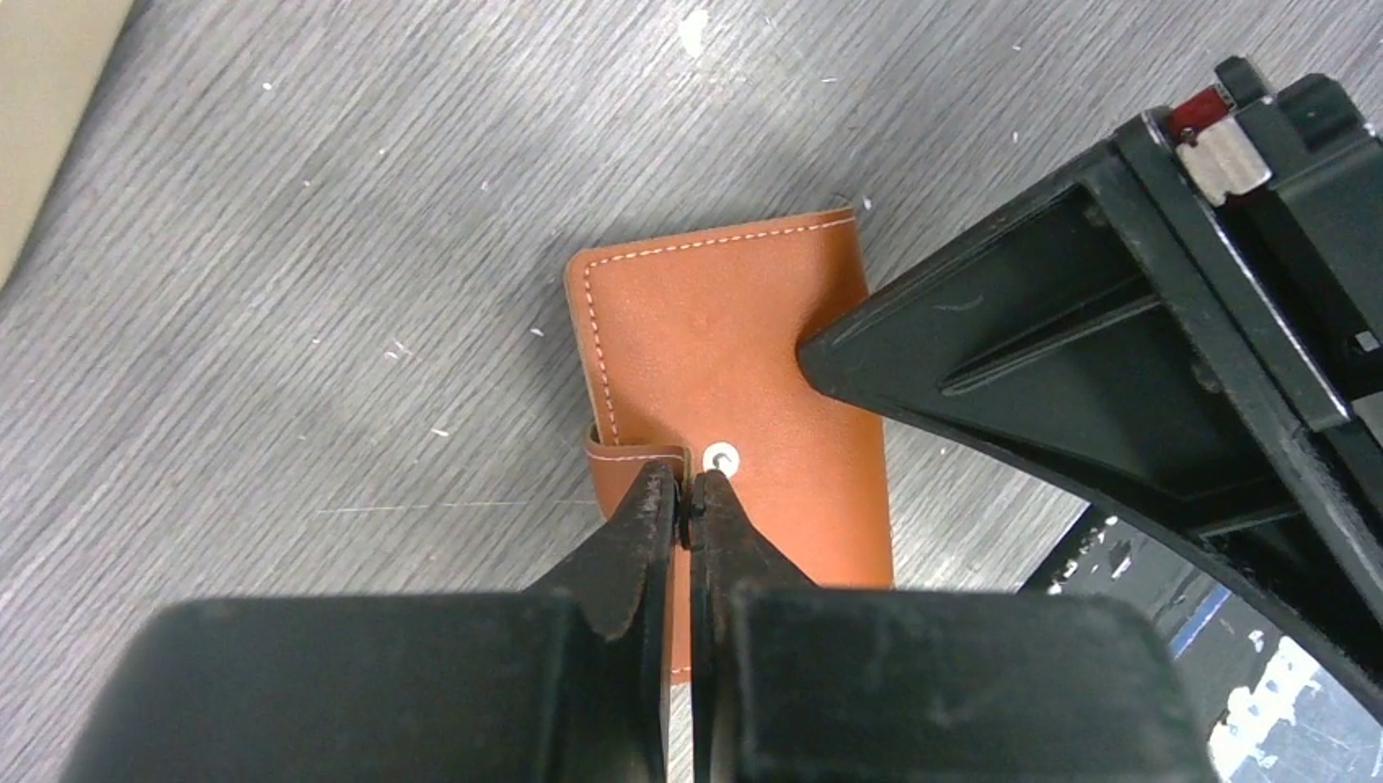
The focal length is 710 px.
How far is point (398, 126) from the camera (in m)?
0.160
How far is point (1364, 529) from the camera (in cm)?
9.7
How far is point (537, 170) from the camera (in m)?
0.169
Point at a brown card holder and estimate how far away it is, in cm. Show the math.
Location: (698, 305)
Edges: (593, 432), (835, 402)
Size in pixels = √((835 - 593)² + (432 - 402)²) = 244 px
True size ≈ 5.7 cm
Depth = focal length · true size / size in pixels = 710 · 5.7 / 244 = 16.6 cm
